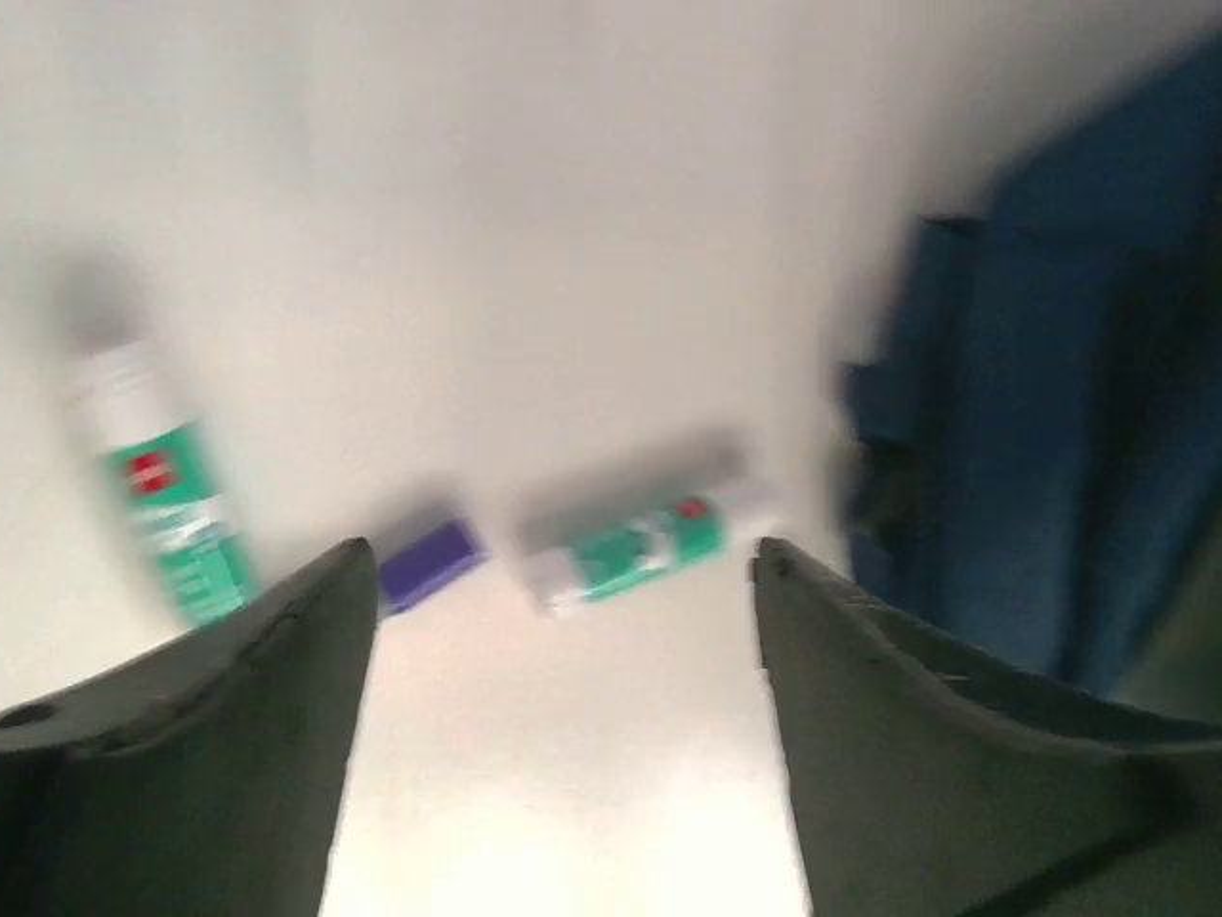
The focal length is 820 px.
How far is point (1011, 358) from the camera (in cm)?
23.3
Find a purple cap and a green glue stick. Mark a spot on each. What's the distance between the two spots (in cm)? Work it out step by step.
Purple cap: pixel (442, 554), depth ≈ 22.5 cm
Green glue stick: pixel (126, 405), depth ≈ 18.8 cm
Gap in the image plane ≈ 7.7 cm
Depth gap = 22.5 − 18.8 = 3.7 cm
Total distance = √(gap in the image plane² + depth gap²) = √(7.7² + 3.7²) = 8.5 cm
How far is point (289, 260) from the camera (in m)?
0.197
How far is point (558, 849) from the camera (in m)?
0.279
